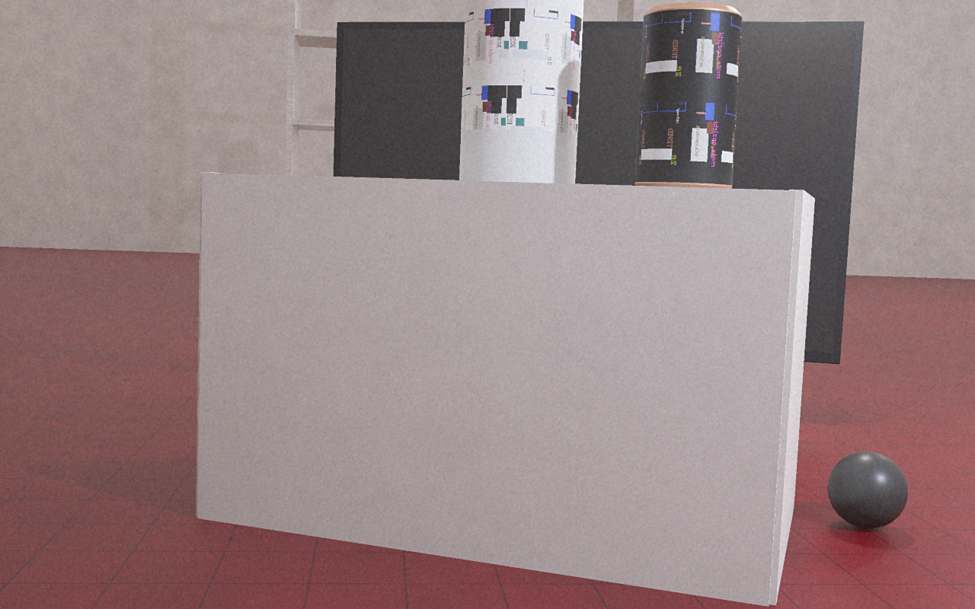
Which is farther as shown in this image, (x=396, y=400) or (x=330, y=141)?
(x=330, y=141)

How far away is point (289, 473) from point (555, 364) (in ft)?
0.673

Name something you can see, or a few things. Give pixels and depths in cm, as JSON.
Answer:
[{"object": "can", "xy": [688, 95], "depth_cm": 68.1}]

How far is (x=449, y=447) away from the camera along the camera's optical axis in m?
0.671

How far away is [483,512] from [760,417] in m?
0.185

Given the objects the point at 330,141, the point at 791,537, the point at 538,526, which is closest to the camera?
the point at 538,526

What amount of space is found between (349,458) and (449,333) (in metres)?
0.113

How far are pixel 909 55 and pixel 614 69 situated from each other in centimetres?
376.9

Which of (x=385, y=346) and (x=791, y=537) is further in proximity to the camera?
(x=791, y=537)

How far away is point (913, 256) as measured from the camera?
14.951 ft

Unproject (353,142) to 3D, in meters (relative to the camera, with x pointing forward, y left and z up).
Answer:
(1.261, 0.162, 0.196)

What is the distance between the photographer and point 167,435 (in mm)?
992

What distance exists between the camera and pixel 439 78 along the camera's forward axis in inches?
48.45

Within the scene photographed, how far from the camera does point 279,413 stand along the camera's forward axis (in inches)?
27.97

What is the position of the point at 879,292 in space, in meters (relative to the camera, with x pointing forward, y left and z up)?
(3.449, -1.297, 0.039)

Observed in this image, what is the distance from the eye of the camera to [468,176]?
2.522 feet

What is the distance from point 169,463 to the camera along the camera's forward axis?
888mm

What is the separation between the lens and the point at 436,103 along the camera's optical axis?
1.234 m
